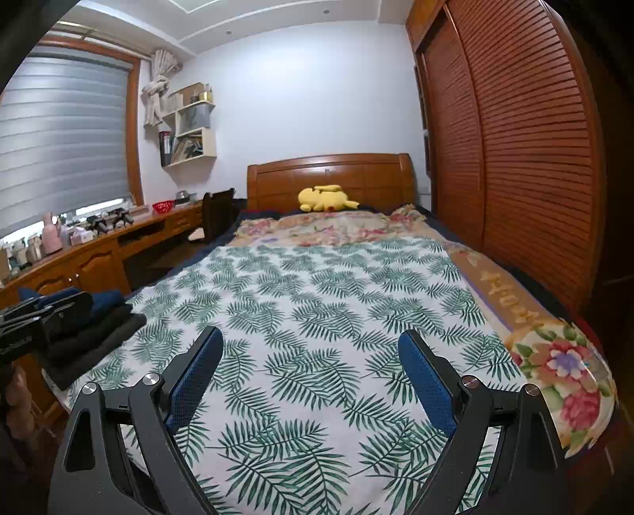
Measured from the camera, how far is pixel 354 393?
0.360m

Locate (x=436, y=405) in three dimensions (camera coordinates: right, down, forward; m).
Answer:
(0.046, 0.052, 0.069)

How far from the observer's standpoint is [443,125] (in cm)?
122.1

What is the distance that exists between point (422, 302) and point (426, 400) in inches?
22.83

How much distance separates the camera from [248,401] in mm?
360

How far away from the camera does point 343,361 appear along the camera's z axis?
448mm

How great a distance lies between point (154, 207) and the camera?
1.789 m

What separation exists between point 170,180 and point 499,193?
2616 mm

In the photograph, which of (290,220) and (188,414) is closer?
(188,414)

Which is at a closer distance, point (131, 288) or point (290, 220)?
point (131, 288)

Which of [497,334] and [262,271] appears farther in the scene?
[262,271]

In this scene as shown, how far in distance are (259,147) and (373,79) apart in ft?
4.009

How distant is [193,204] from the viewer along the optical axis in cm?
207.0

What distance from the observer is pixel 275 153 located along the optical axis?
2.006 metres

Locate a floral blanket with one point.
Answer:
(555,357)

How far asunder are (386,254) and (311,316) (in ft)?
1.634

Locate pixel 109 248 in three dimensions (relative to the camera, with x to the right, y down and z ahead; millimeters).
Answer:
(-1157, -80, 1053)

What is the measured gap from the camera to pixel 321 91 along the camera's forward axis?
1.763m
